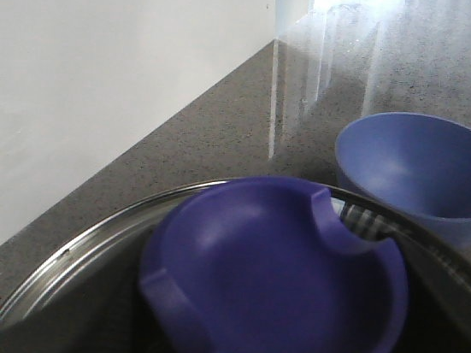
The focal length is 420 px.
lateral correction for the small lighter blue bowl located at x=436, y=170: right
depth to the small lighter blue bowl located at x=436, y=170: 410 mm
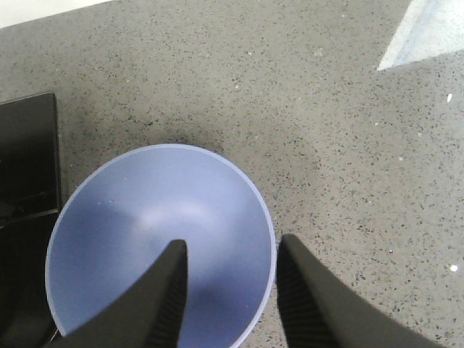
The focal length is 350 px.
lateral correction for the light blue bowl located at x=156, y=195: left
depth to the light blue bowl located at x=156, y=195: 297 mm
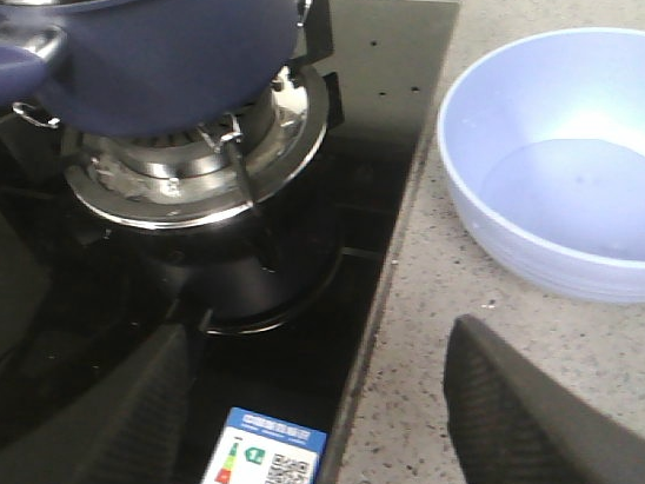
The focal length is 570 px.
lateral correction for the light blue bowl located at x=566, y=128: right
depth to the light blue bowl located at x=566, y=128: 329 mm
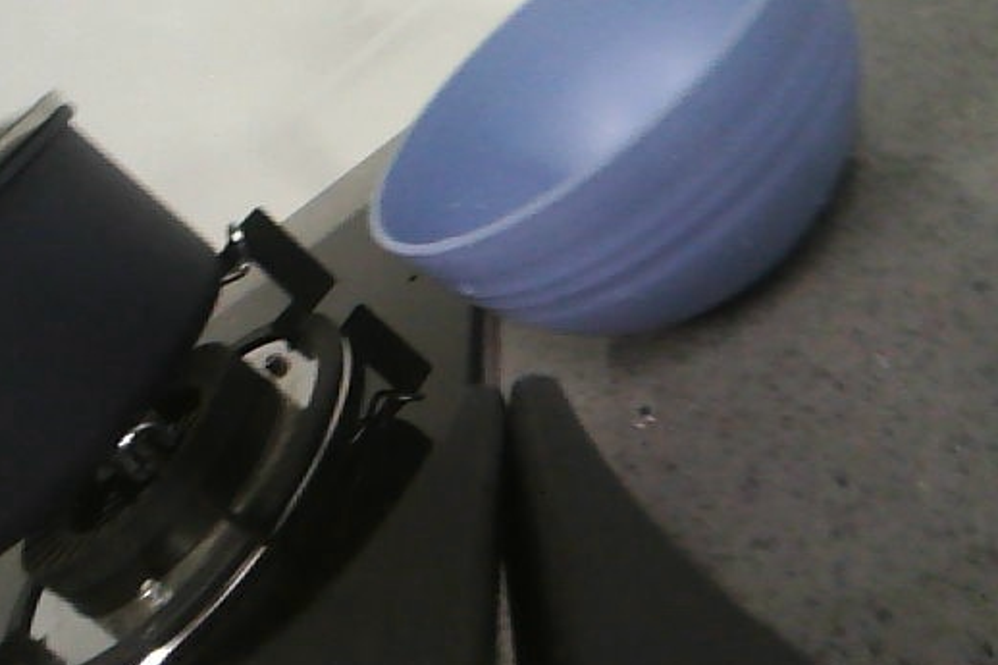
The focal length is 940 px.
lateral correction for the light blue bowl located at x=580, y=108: right
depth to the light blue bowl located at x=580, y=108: 337 mm
